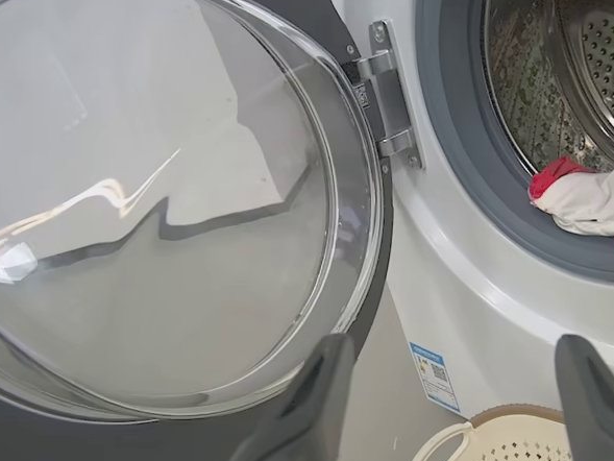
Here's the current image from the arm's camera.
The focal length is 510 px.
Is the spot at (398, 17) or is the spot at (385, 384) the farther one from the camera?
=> spot at (385, 384)
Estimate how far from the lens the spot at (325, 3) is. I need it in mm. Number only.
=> 431
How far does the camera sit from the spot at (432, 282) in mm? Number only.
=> 534
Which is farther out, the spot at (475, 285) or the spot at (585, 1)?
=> spot at (585, 1)
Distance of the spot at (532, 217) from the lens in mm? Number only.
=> 416
